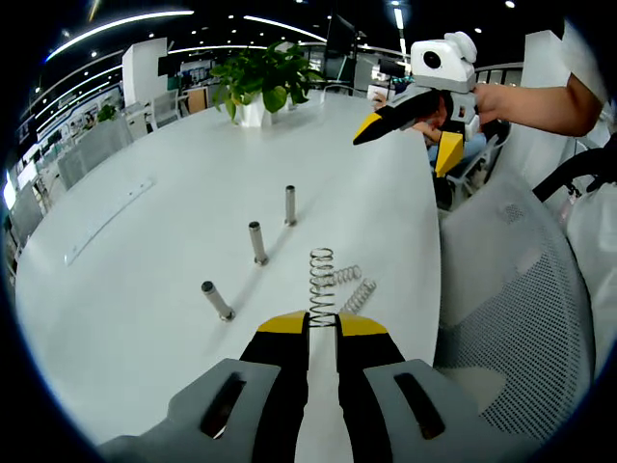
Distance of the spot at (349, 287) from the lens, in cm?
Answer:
About 22.1 centimetres.
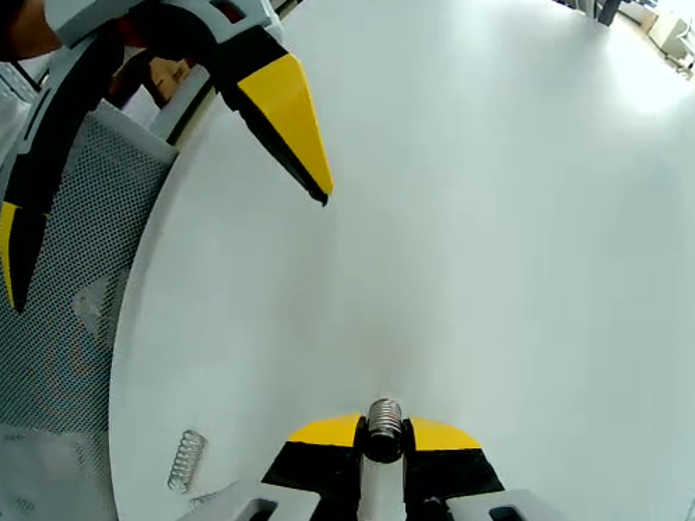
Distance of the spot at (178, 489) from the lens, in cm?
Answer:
About 14.0 centimetres.
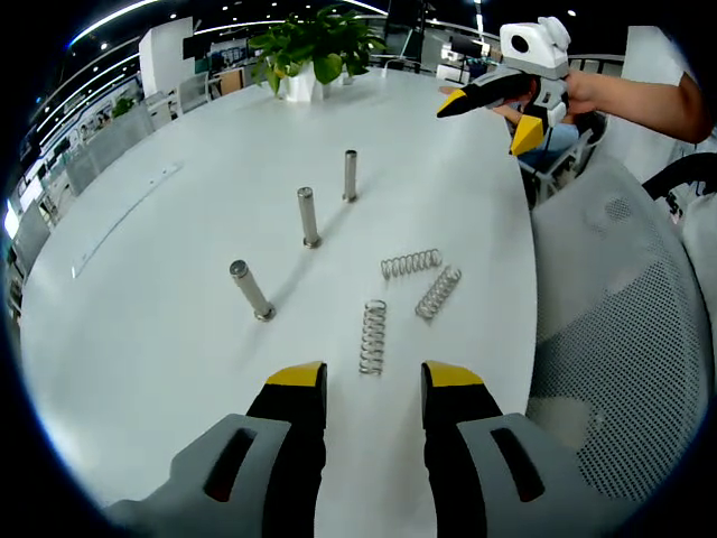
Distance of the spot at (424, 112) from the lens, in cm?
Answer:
About 52.4 centimetres.
